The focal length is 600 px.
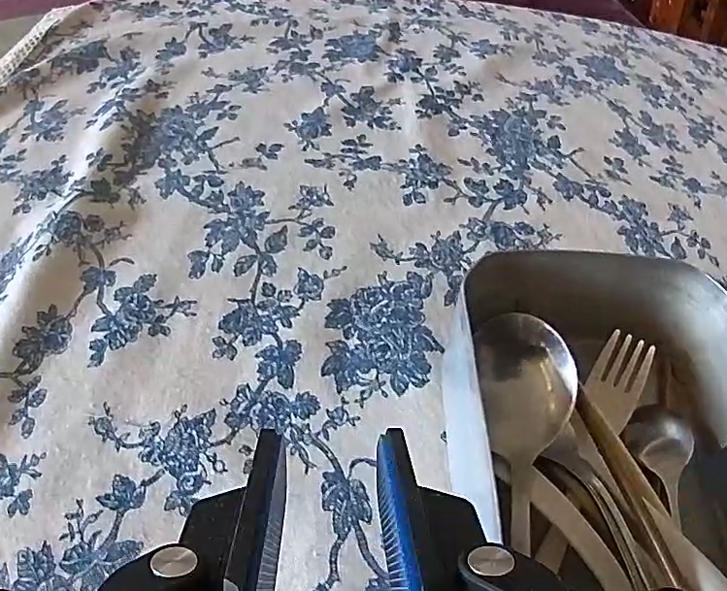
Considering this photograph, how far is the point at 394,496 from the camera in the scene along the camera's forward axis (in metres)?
0.098

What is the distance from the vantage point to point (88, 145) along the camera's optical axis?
13.65 inches

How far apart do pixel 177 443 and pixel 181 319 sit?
0.211 ft

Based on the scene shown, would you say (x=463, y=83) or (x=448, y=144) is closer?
(x=448, y=144)

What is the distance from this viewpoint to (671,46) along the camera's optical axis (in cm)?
58.0

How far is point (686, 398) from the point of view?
0.244 meters

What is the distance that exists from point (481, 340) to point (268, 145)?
216 millimetres

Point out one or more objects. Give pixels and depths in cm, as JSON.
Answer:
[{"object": "tablecloth", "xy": [235, 182], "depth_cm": 32.7}, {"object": "metal tray", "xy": [718, 311], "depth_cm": 22.3}]

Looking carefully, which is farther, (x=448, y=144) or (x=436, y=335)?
(x=448, y=144)

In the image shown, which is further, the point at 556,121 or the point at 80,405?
the point at 556,121

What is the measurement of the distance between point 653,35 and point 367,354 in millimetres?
582

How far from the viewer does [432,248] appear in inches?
12.02

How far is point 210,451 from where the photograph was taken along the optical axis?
0.711 ft

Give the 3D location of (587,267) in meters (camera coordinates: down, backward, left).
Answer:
(-0.011, -0.232, -0.091)

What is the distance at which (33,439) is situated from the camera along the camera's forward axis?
8.33 inches

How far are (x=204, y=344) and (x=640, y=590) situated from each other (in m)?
0.200

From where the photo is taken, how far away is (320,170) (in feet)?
1.130

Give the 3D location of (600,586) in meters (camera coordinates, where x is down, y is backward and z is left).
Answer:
(0.097, -0.173, -0.081)
